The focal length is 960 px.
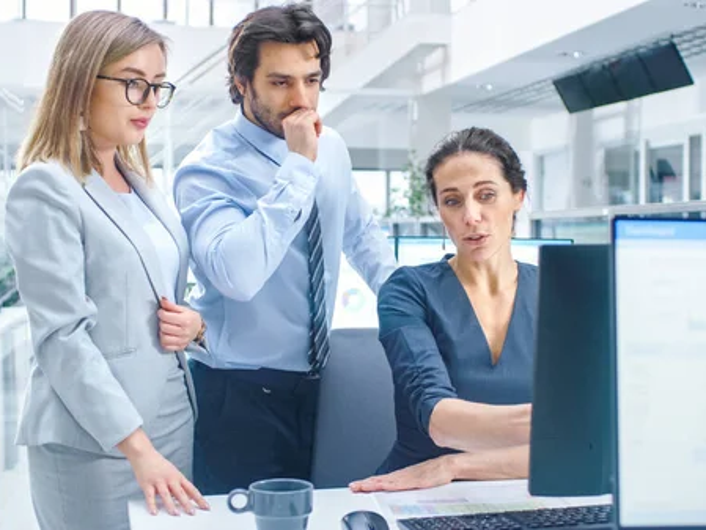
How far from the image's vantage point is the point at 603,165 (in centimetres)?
1078

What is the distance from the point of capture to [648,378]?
951 mm

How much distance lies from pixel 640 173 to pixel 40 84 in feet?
29.7

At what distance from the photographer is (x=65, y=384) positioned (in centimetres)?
147

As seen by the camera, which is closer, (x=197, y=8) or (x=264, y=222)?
(x=264, y=222)

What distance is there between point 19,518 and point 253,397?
2186mm

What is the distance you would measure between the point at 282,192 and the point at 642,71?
707 centimetres

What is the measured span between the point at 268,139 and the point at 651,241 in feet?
3.76

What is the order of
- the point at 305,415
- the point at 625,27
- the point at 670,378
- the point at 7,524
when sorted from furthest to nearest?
the point at 625,27, the point at 7,524, the point at 305,415, the point at 670,378

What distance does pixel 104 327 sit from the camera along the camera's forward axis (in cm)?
154

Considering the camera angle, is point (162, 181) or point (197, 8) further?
point (197, 8)

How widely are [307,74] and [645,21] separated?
5373 mm

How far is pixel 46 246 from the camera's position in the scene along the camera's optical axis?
4.83ft

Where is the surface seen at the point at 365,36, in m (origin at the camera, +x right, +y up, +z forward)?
(0.12, 2.26, 9.52)

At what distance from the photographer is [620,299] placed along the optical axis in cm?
94

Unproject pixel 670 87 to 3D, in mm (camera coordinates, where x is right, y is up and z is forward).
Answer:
(2703, 1512, 8151)

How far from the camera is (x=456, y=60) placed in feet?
30.3

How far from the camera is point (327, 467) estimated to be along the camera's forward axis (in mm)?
1855

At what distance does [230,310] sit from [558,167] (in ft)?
36.5

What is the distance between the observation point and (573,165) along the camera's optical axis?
11005mm

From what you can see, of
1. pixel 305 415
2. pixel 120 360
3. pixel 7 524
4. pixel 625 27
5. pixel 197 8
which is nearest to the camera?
pixel 120 360

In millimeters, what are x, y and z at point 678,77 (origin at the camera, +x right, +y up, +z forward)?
(2702, 1553, 7952)

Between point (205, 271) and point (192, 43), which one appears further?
point (192, 43)
